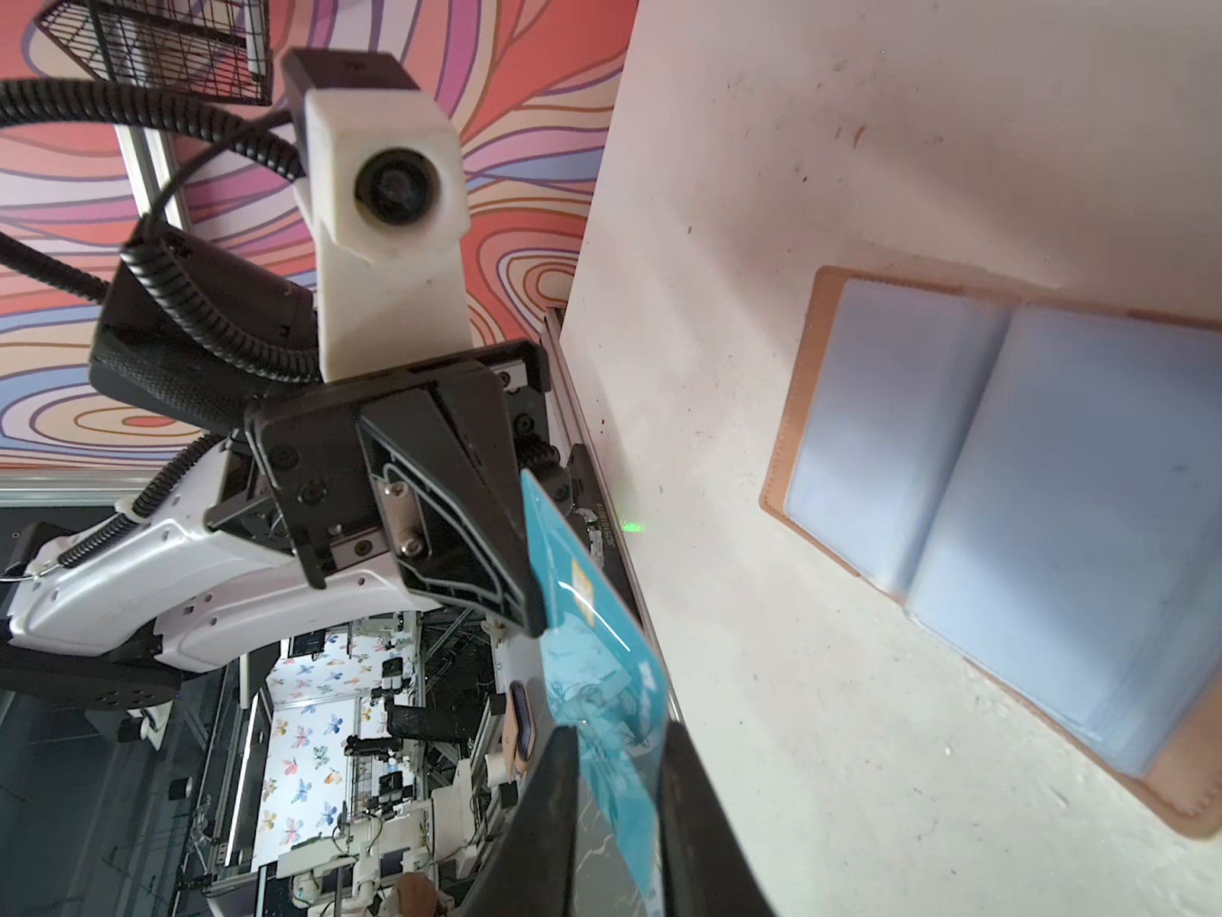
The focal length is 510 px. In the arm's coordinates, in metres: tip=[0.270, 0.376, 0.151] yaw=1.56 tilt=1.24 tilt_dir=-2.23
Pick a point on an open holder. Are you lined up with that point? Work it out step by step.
Open holder: pixel (1102, 516)
Going straight down, the gripper lands at: (1021, 675)
Offset right in the image ≈ 0.024 m
Offset up in the image ≈ 0.040 m
Image right, in the arm's axes = (cos(yaw), sin(yaw)) = (cos(1.56), sin(1.56)) = (0.011, 1.000)
Image up, in the arm's axes = (-sin(yaw), cos(yaw)) = (-1.000, 0.011)
Move = offset right × image right + offset up × image up = 0.024 × (0.011, 1.000) + 0.040 × (-1.000, 0.011) = (-0.040, 0.024) m
Target = tip + move = (0.270, 0.376) + (-0.040, 0.024) = (0.230, 0.400) m
Distance to move = √((-0.040)² + 0.024²) = 0.047 m
Lined up (within 0.02 m)? 0.047 ≥ 0.02, so no
